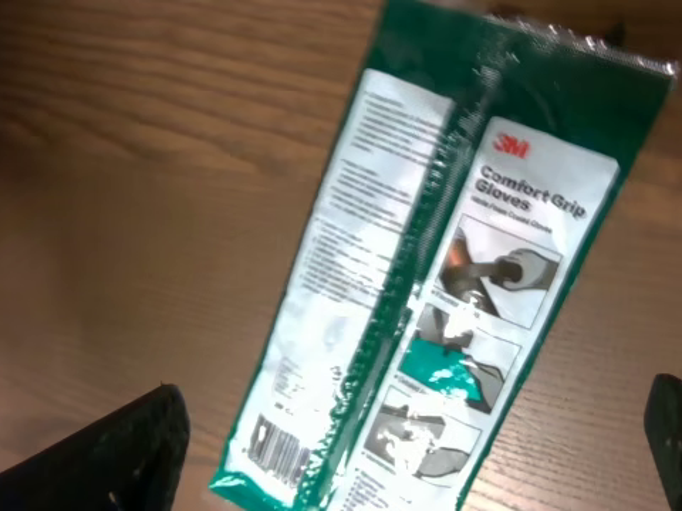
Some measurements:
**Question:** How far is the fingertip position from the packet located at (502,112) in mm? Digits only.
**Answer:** 168

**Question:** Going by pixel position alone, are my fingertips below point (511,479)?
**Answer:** no

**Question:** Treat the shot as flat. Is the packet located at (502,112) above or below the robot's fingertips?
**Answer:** above

